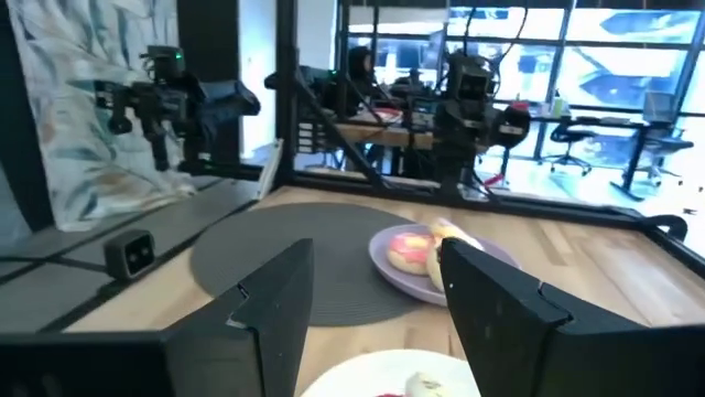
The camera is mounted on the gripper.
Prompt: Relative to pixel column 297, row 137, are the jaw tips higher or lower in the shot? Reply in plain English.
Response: The jaw tips are lower in the shot.

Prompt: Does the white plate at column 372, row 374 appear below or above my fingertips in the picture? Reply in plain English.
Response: In the picture, the white plate at column 372, row 374 is below the fingertips.

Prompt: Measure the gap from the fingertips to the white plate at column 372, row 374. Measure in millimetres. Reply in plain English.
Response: Distance from the claw tips to the white plate is estimated at 227 millimetres.

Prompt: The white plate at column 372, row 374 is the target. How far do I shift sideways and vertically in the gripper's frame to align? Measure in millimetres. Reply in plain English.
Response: The in-plane displacement from the gripper axis to the white plate at column 372, row 374 amounts to 7 millimetres right and 186 millimetres down.

